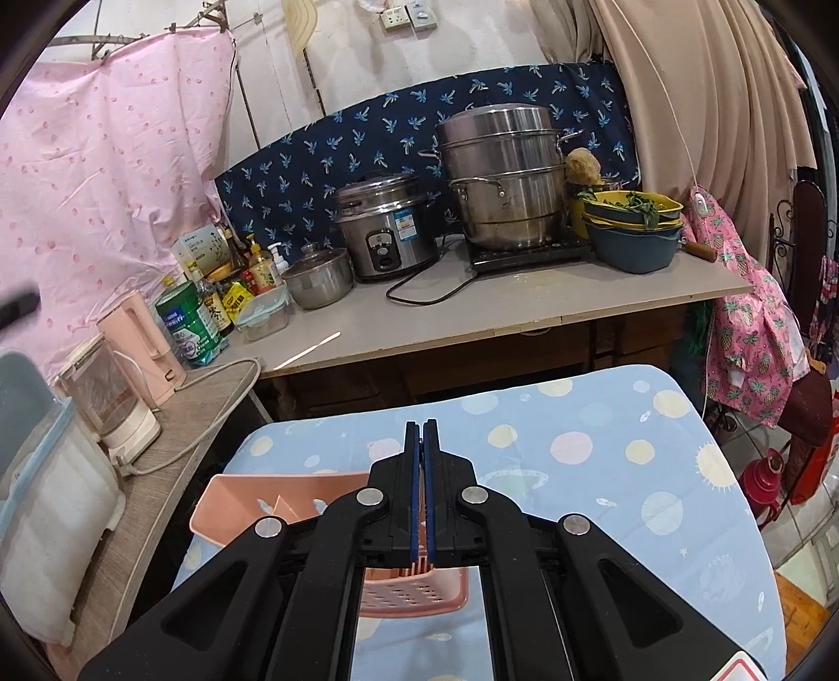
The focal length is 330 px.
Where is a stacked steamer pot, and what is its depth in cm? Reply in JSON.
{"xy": [503, 178], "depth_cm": 57.0}
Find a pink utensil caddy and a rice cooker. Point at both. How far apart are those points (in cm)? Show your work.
Pink utensil caddy: at (251, 503), depth ≈ 23.1 cm
Rice cooker: at (383, 236), depth ≈ 74.7 cm
Difference in the image plane ≈ 41.3 cm
Depth difference = 74.7 − 23.1 = 51.6 cm
Straight-line distance = √(difference in the image plane² + depth difference²) = √(41.3² + 51.6²) = 66.1 cm
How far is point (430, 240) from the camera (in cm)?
82.4
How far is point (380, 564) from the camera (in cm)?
6.5
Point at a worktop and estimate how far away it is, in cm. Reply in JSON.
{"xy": [602, 451], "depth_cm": 30.5}
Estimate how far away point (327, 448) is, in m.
0.43
